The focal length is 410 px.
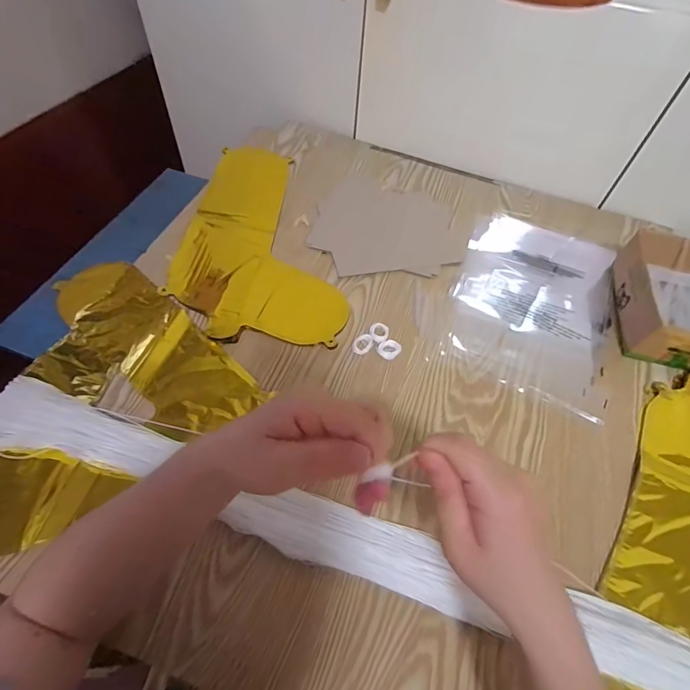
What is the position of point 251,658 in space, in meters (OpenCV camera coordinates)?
(-0.079, 0.262, 0.346)

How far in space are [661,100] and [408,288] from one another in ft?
1.499

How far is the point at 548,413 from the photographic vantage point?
0.493m

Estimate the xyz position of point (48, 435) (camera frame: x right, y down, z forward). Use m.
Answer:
(-0.295, 0.090, 0.412)

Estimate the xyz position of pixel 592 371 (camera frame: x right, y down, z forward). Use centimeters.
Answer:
(31.7, 3.4, 52.9)

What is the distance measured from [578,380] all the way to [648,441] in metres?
0.099

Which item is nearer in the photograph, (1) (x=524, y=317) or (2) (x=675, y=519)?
(2) (x=675, y=519)

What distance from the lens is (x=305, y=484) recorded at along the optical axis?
41.6 cm

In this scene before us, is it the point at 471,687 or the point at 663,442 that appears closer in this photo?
the point at 471,687

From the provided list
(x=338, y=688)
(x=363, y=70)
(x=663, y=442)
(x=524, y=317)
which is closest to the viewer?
(x=338, y=688)

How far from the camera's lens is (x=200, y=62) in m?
0.941

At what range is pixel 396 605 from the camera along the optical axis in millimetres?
373

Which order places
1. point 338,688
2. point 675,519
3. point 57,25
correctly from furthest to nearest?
1. point 57,25
2. point 675,519
3. point 338,688

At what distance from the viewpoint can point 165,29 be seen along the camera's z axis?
861mm

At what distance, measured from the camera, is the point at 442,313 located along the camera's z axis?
0.563 meters

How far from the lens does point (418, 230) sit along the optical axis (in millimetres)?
668

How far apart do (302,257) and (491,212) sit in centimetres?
33.7

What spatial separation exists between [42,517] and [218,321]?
0.872ft

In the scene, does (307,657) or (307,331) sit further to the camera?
(307,331)

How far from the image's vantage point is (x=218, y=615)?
0.359 meters

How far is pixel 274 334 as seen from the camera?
528 mm

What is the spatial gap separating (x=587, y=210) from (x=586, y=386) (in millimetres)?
385

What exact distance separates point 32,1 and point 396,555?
1171 mm
